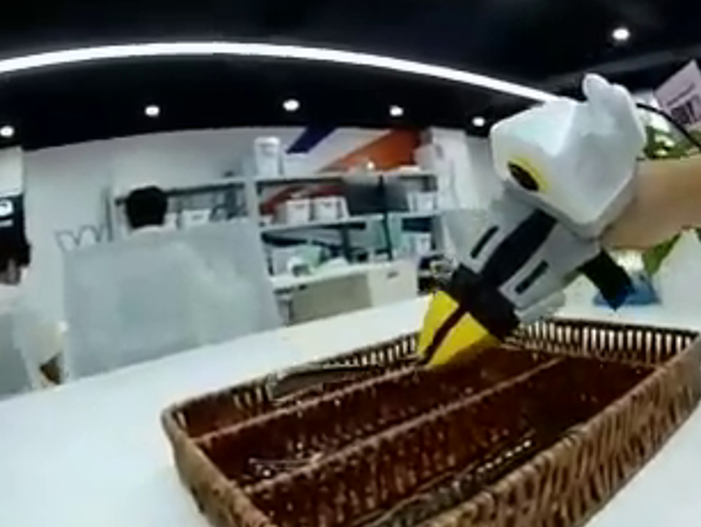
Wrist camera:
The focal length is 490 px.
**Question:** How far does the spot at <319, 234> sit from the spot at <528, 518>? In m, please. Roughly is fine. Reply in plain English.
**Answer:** Straight line: 5.43m.

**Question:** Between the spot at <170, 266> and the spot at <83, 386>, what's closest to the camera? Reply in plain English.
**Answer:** Looks like the spot at <83, 386>.

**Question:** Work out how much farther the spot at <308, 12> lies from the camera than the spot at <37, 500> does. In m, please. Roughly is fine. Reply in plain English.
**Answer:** I'd say 3.11m.

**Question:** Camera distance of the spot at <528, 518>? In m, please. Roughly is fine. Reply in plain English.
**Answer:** 0.16m from the camera.

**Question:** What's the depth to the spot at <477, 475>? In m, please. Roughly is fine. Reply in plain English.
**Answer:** Maybe 0.25m.

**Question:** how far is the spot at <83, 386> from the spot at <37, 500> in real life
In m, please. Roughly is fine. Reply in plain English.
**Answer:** Around 0.44m, point to point.

